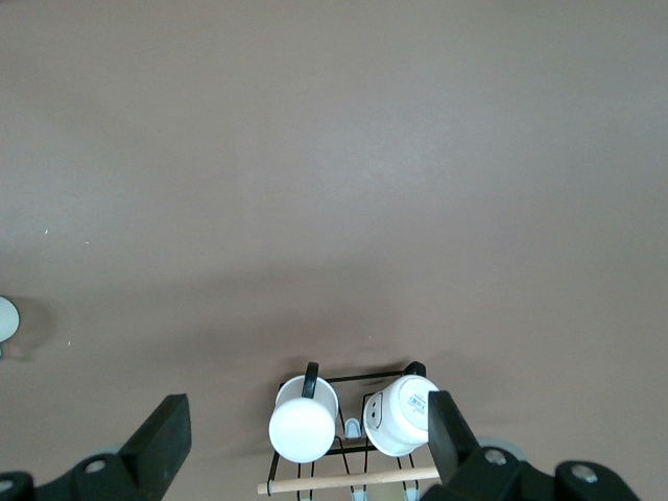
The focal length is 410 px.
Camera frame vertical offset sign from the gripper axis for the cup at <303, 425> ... down
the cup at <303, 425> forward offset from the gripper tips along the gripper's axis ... 33.2cm
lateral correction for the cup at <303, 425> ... left by 2.9cm
